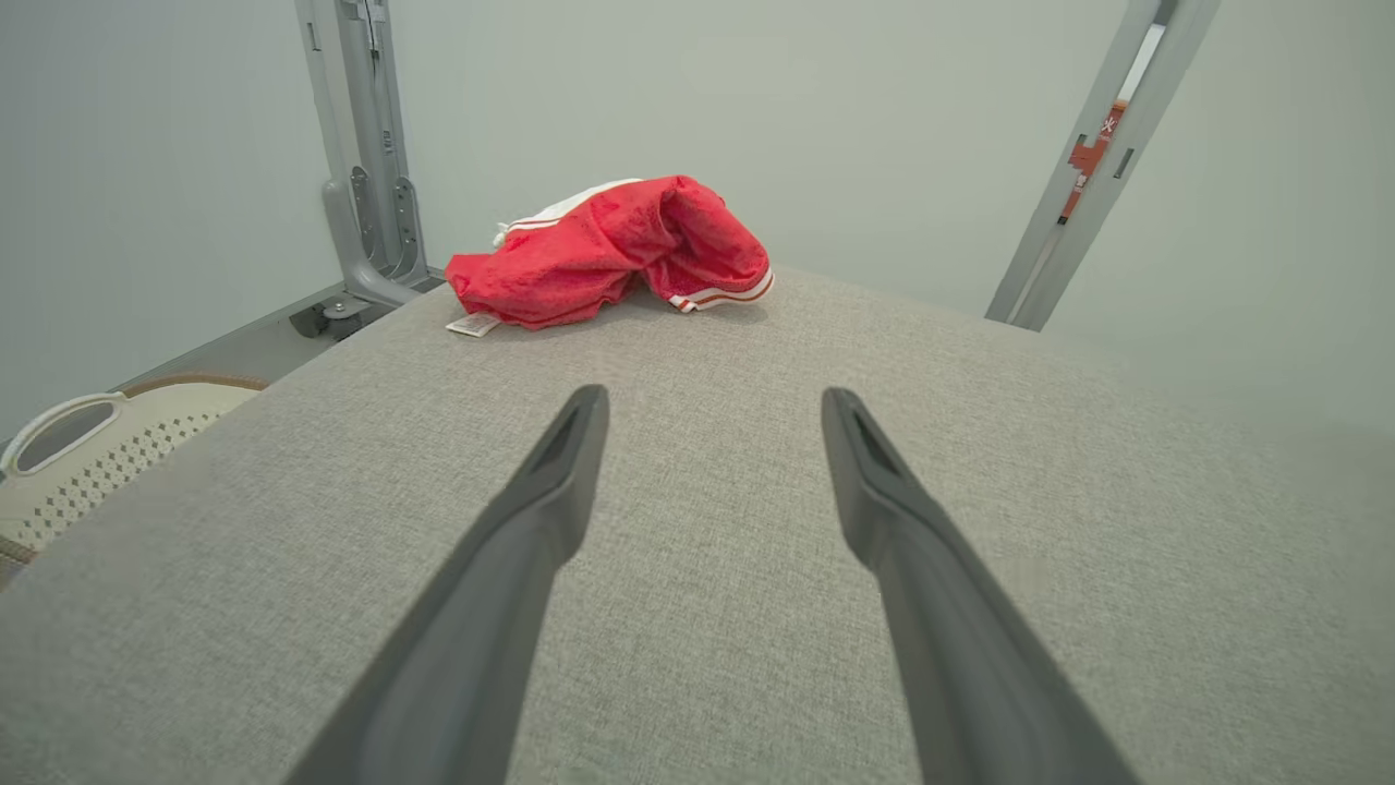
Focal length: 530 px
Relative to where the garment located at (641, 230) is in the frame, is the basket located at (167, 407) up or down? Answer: down
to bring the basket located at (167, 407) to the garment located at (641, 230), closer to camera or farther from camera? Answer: closer
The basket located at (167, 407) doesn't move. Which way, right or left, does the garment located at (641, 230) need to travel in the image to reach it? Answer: left
